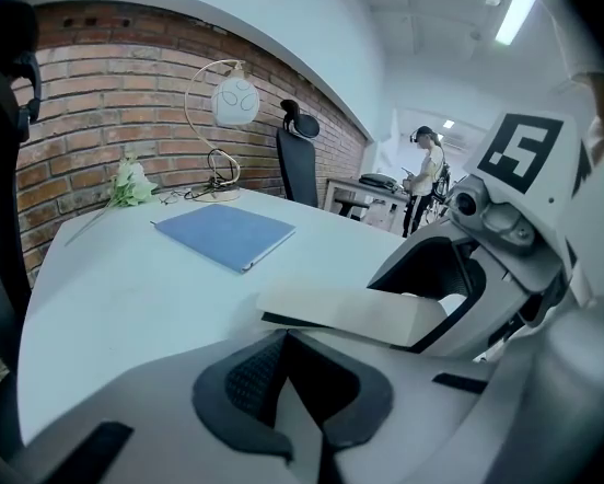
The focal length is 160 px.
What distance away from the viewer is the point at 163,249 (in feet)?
0.619

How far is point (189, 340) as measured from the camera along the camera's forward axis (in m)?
0.098

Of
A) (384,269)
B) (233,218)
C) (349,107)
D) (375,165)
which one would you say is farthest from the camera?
(375,165)

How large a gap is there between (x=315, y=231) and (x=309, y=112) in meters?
1.179

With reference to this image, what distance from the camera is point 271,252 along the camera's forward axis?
231 mm

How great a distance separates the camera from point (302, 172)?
2.886 ft

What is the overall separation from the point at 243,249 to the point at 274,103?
966 mm

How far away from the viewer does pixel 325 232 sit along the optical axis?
0.325 m

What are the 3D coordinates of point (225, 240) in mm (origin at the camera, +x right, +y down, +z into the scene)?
(-111, -3, 226)

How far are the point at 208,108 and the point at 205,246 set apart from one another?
0.672 meters

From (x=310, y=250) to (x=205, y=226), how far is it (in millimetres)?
183

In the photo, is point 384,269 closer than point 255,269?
Yes

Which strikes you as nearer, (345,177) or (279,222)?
(279,222)

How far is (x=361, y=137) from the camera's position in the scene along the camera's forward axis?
2.250 m

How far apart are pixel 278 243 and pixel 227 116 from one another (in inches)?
15.09

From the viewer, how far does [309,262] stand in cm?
22.5

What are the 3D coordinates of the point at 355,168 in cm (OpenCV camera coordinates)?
(84.1, -116.1, 245.1)

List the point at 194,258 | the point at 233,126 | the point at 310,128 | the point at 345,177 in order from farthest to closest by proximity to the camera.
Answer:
the point at 345,177 → the point at 310,128 → the point at 233,126 → the point at 194,258

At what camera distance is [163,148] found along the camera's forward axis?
432 mm

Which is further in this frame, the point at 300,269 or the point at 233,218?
the point at 233,218

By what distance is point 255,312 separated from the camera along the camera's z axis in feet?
0.451

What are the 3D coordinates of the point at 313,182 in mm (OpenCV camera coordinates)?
(78, -390, 1049)

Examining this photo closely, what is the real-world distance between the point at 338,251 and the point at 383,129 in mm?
3158
